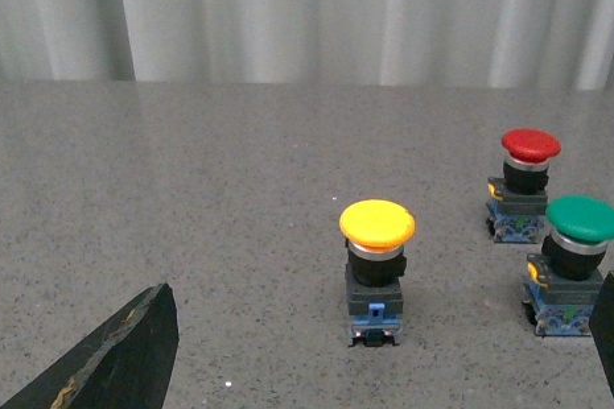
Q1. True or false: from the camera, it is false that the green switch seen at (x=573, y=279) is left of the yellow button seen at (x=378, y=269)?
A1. true

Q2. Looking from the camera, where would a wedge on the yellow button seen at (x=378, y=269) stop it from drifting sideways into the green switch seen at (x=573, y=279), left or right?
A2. right

